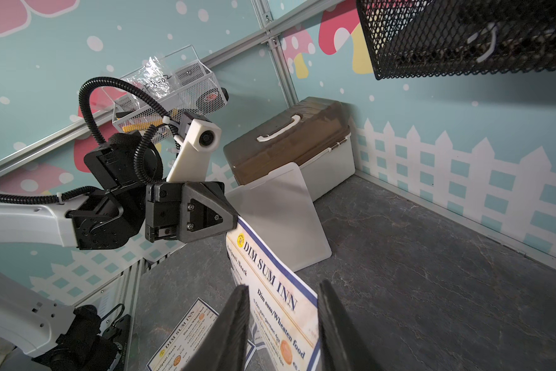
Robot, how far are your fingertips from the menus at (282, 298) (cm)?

4.5 centimeters

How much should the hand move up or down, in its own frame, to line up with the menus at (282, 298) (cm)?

3.6 centimeters down

